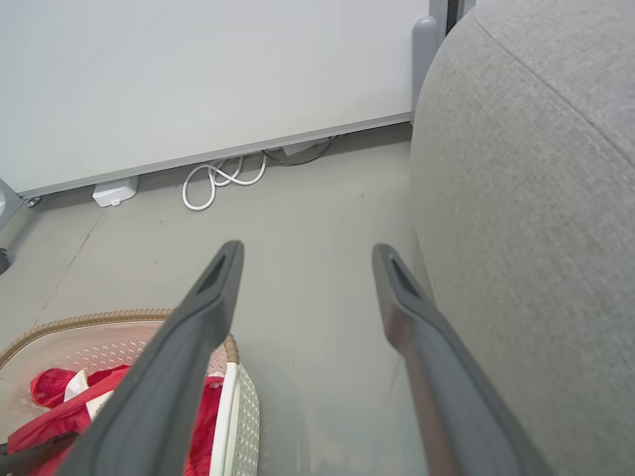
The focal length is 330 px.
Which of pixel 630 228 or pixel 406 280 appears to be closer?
pixel 406 280

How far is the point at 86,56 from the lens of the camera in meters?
0.52

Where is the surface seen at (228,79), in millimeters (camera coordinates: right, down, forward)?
(-159, -283, 566)

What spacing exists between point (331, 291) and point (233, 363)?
0.786 ft

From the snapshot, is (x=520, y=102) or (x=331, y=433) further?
(x=331, y=433)

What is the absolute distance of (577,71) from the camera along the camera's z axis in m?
0.15

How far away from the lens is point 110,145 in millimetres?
650

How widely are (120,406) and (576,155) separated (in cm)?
18.0

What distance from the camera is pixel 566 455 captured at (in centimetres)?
12.3

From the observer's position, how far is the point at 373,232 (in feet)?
1.84

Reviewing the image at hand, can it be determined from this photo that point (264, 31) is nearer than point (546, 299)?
No

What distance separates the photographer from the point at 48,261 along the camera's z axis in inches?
26.08

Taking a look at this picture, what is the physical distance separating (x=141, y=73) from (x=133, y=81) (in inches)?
0.99

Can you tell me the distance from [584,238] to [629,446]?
0.07 meters

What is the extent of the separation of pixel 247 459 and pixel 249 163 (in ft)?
1.97

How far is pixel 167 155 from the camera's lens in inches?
26.68

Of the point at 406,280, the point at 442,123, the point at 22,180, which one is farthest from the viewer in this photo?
the point at 22,180

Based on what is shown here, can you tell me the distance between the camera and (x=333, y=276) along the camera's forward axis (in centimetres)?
51.6

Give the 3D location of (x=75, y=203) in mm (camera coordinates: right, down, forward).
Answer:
(-610, -86, 786)

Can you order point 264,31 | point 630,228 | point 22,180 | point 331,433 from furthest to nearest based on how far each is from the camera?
point 22,180, point 264,31, point 331,433, point 630,228

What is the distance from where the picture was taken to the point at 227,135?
65.2 centimetres

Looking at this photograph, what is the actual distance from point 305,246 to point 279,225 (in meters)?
0.08

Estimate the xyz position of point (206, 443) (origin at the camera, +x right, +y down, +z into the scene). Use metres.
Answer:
(-0.115, 0.212, 0.325)
